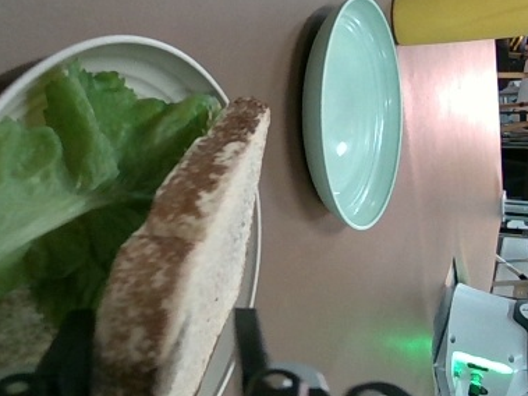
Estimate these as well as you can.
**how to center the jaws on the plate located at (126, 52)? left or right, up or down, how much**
0.9 inches left and 3.6 inches up

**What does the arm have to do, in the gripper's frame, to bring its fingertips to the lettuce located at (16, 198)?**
1.9 inches left, 1.6 inches up and 0.5 inches forward

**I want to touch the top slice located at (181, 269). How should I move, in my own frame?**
0.2 inches right, 1.1 inches up and 0.9 inches back

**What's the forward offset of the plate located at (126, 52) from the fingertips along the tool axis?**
3.4 inches

